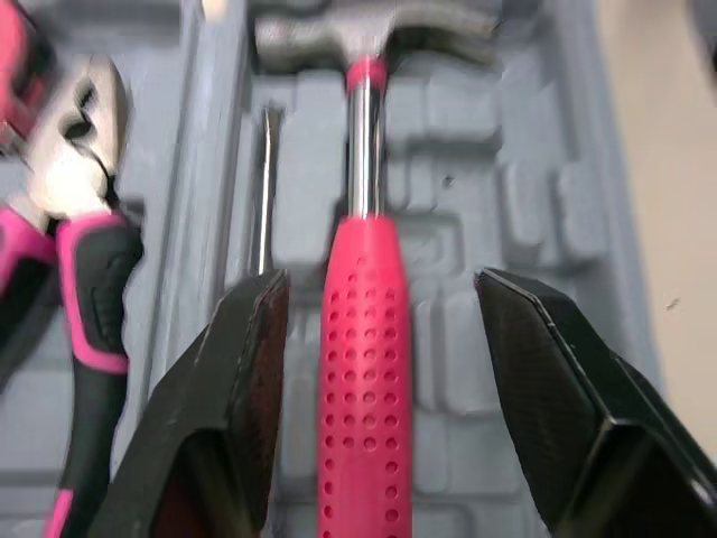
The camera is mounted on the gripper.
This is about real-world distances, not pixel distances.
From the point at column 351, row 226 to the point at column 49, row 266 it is 0.084 m.
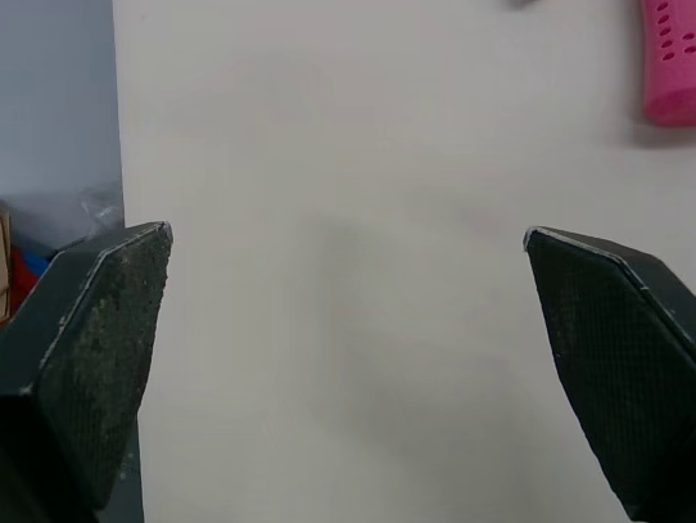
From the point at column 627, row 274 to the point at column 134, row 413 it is 0.076 m.
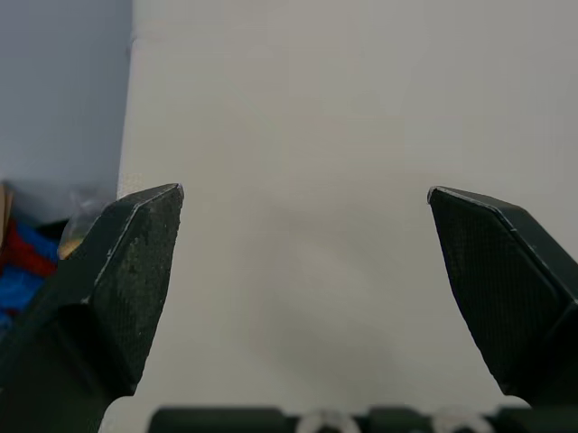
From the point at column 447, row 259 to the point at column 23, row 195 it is 1.093 m.
